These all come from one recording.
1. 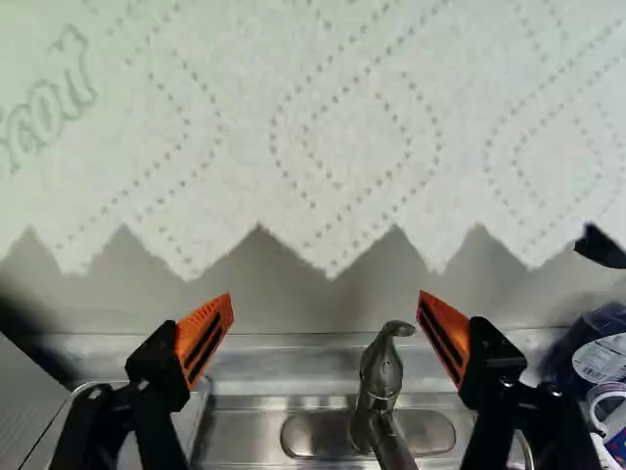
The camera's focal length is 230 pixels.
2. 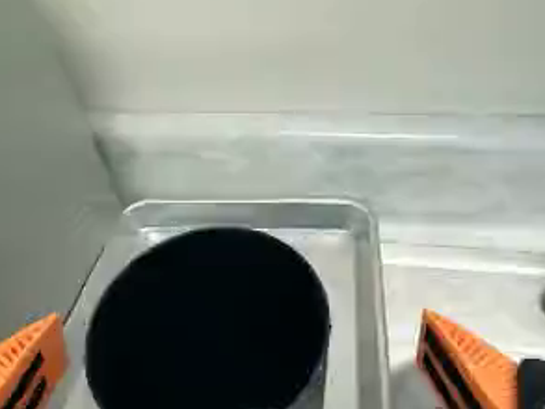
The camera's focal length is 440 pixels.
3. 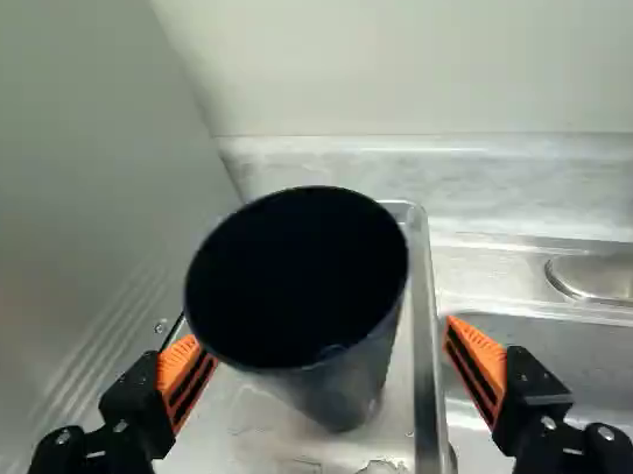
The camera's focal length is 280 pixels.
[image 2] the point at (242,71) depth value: 14.6 inches
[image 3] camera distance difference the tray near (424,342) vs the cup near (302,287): 2.1 inches
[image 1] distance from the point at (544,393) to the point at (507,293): 12.3 inches
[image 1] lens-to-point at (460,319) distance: 5.5 inches
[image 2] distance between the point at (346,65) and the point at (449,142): 3.9 inches
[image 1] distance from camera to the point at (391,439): 8.8 inches
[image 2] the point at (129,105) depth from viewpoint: 16.1 inches
